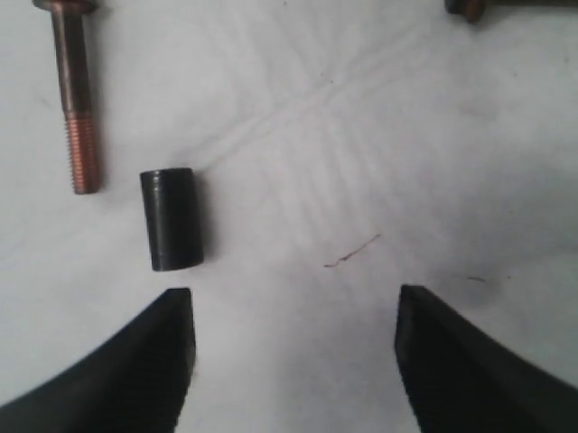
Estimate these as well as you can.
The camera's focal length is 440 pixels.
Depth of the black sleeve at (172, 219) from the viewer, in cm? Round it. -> approximately 15 cm
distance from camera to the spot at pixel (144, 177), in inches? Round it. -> approximately 6 in
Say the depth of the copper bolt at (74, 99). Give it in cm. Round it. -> approximately 16 cm
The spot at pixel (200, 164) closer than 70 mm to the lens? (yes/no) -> no
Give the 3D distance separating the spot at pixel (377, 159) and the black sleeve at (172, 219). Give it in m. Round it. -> approximately 0.07 m
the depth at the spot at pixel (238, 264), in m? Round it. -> approximately 0.17 m
